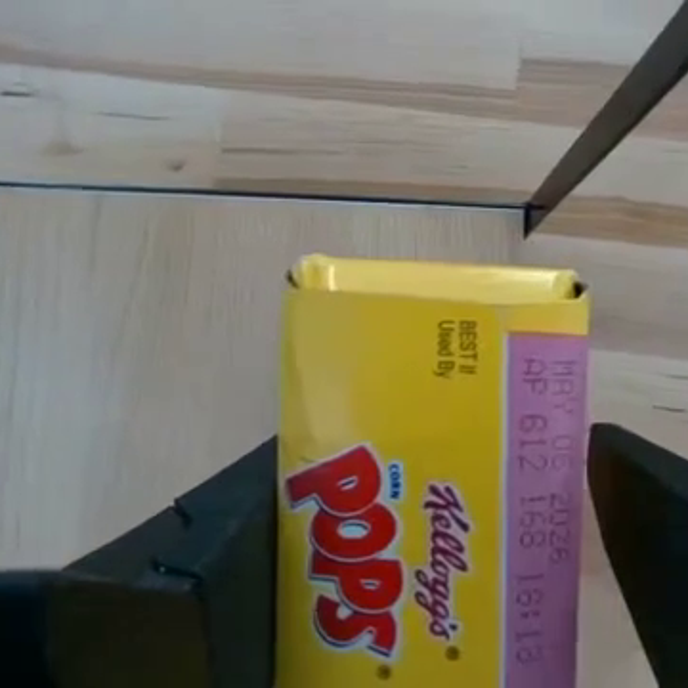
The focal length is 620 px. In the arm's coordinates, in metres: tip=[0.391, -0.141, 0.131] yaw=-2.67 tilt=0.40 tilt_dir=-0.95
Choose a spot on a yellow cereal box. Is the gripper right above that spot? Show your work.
Yellow cereal box: pixel (434, 555)
Spot straight below the gripper: (460, 450)
Gap right in the picture ≈ -0.004 m
Gap up in the picture ≈ -0.009 m
Picture right, in the arm's axes = (cos(yaw), sin(yaw)) = (cos(-2.67), sin(-2.67)) = (-0.891, -0.454)
Picture up, in the arm's axes = (-sin(yaw), cos(yaw)) = (0.454, -0.891)
Move = gap right × picture right + gap up × picture up = -0.004 × (-0.891, -0.454) + (-0.009) × (0.454, -0.891) = (-0.001, 0.010) m
Goal = tip + move = (0.391, -0.141) + (-0.001, 0.010) = (0.390, -0.131) m
Distance to move = √((-0.001)² + 0.010²) = 0.010 m
Lined up (within 0.02 m)? 0.010 < 0.02, so yes
